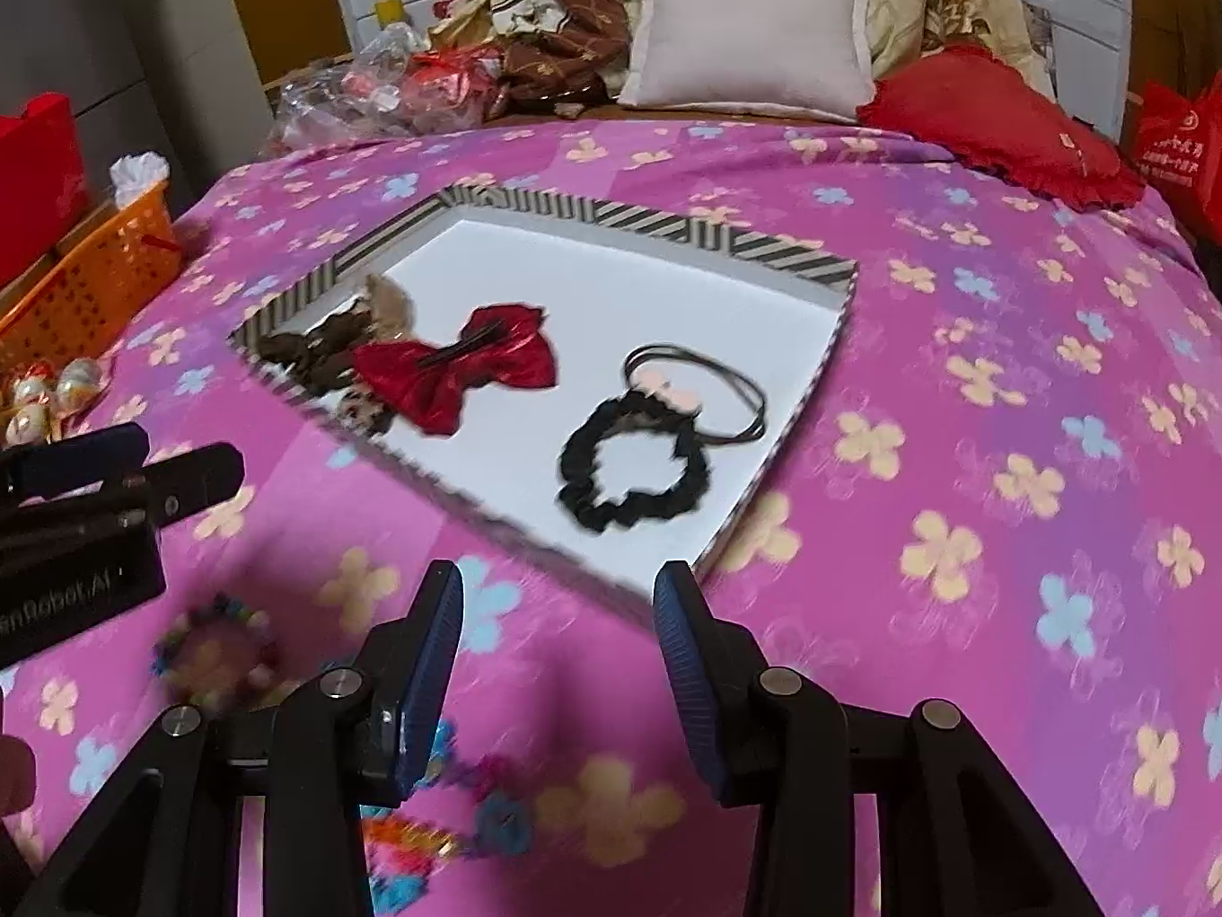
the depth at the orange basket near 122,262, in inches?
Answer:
around 18 inches
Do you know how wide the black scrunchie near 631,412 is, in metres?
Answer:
around 0.06 metres
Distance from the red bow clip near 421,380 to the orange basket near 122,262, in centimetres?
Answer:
around 49 centimetres
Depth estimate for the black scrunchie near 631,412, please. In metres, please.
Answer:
around 0.24 metres
